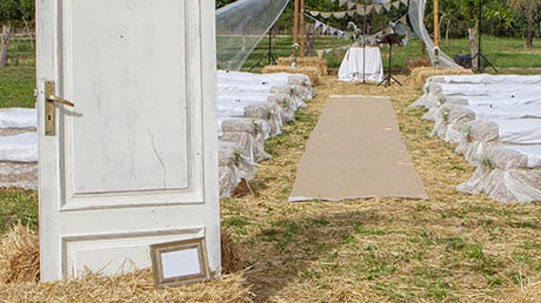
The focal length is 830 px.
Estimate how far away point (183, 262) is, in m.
3.654
